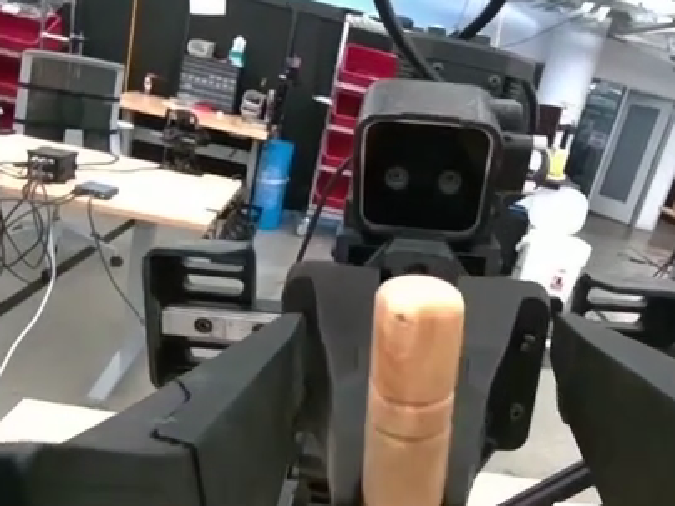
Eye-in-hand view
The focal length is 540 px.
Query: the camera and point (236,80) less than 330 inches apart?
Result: yes
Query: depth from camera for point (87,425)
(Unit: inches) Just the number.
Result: 28.5
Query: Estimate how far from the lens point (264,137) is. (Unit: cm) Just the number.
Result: 426.9
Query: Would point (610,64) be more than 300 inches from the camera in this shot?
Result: no
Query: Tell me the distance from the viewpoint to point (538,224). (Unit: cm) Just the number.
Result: 358.9
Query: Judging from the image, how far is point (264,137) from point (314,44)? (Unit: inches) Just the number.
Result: 37.7
